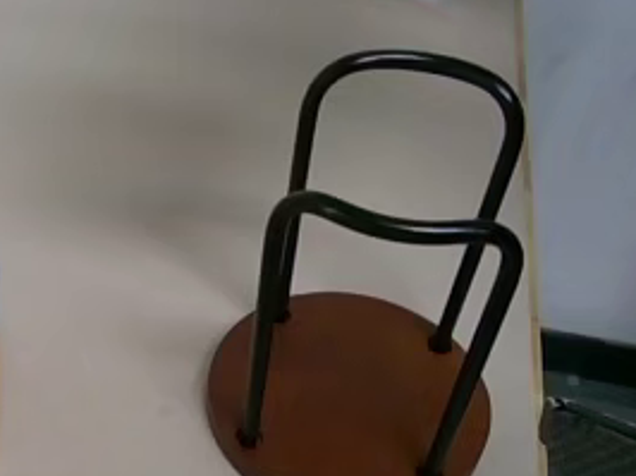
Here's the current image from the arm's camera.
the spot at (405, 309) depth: 39.1 centimeters
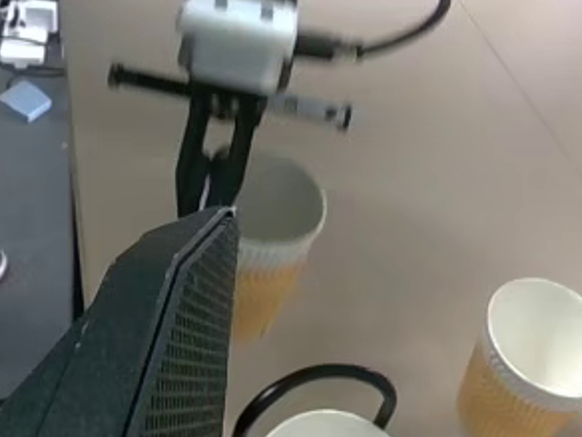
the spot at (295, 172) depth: 45.1 centimeters
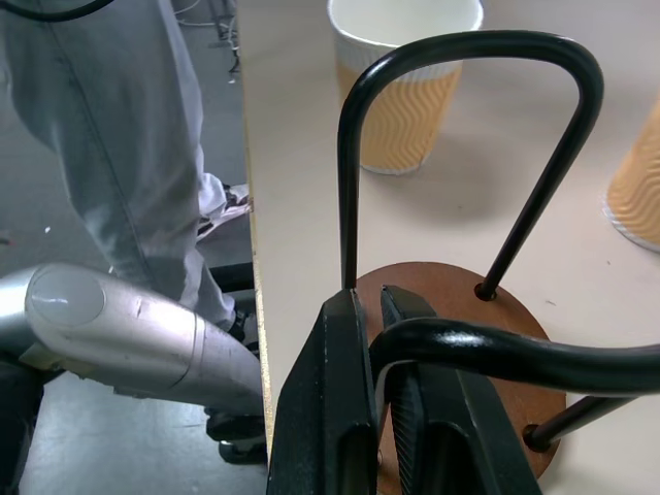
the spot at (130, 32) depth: 46.0 centimeters
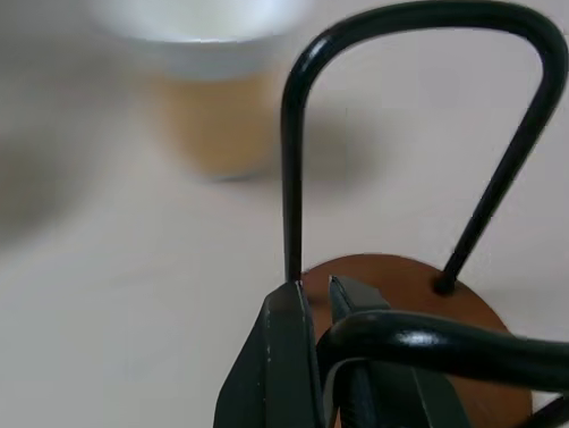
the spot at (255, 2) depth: 22.4 centimeters
